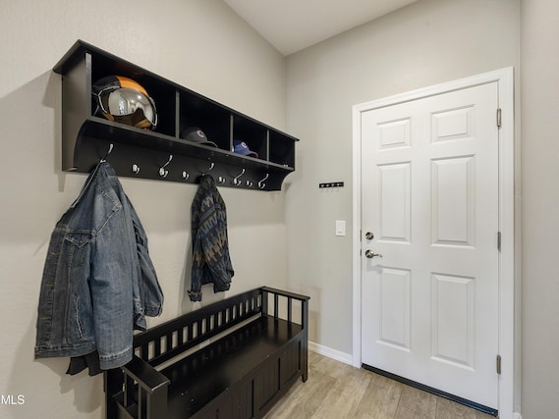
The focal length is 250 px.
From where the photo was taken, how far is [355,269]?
7.08ft

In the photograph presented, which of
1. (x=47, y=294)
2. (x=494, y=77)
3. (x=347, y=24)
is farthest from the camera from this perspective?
(x=347, y=24)

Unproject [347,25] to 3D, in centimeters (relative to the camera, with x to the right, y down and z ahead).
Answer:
(56, -154, 214)

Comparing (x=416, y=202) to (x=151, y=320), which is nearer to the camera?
(x=151, y=320)

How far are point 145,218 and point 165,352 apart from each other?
2.58 feet

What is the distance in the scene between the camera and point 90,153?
1101mm

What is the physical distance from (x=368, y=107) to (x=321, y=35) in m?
0.81

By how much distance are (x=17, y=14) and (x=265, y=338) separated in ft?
6.79

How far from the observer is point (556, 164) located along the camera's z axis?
3.61 ft

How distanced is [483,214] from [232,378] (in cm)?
184

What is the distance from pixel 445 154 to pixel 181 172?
1794 mm

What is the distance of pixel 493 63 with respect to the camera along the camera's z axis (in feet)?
5.53

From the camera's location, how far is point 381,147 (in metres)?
2.06

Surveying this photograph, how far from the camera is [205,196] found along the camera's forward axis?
5.20ft

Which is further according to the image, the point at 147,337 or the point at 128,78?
the point at 147,337

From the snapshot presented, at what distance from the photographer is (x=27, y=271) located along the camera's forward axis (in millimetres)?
971

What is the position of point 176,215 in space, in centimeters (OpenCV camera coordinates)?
(-64, 4, 153)

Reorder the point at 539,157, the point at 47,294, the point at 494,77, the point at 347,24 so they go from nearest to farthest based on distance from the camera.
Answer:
the point at 47,294, the point at 539,157, the point at 494,77, the point at 347,24

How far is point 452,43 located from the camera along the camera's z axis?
1.81m

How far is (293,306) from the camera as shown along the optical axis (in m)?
2.47

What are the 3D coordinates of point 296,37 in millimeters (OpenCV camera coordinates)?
(144, -1545, 2278)

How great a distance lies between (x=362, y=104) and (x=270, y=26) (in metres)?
1.02
